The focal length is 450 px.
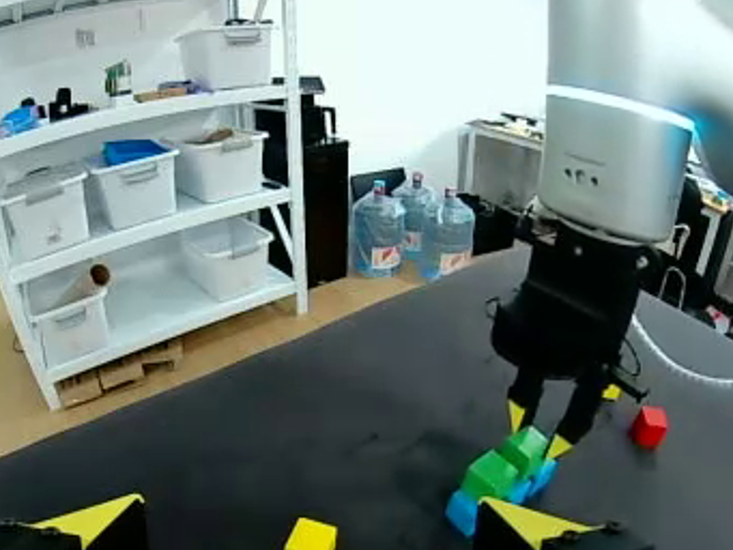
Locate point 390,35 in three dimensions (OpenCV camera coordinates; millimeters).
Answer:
(166, -1341, 2277)

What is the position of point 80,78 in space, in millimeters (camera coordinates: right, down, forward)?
(-1093, -840, 1428)

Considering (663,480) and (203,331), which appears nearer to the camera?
(663,480)

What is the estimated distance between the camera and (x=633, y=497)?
1.133ft

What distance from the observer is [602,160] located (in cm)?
22.1

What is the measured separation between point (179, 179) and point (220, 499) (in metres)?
1.547

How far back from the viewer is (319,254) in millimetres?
2163

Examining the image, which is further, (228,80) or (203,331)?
(203,331)

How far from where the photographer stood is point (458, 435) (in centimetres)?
42.1

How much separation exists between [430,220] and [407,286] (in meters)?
0.356

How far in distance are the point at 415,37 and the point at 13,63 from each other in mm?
2055

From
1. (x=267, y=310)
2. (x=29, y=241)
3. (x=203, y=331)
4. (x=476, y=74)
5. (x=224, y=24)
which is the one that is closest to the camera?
(x=29, y=241)

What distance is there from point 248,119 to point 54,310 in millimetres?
1201

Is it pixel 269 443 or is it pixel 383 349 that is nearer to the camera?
pixel 269 443

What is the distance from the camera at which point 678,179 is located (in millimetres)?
218

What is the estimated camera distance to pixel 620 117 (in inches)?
8.16

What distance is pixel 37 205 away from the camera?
1106 millimetres

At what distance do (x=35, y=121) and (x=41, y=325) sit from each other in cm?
69.4

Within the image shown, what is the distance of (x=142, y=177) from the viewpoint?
4.356 ft

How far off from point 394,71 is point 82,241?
1.873 metres

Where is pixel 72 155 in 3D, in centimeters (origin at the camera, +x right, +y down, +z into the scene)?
(-114.3, -52.2, 148.9)

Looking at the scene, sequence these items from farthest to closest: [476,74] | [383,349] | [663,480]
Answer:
[476,74], [383,349], [663,480]

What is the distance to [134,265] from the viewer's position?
1883 millimetres
